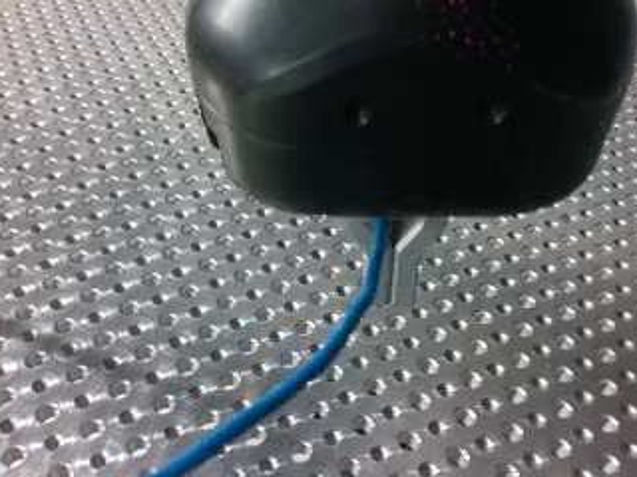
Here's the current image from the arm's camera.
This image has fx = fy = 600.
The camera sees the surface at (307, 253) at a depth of 32.5 cm.
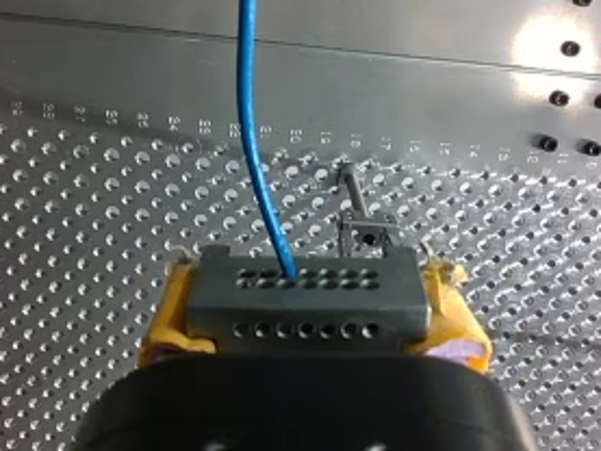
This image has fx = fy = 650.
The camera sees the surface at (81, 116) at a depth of 42.5 cm.
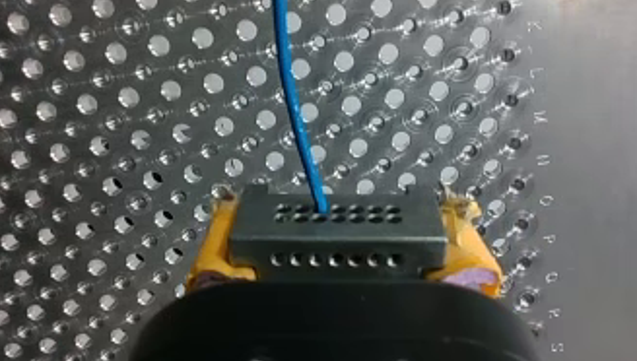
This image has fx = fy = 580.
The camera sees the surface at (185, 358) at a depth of 7.4 cm.
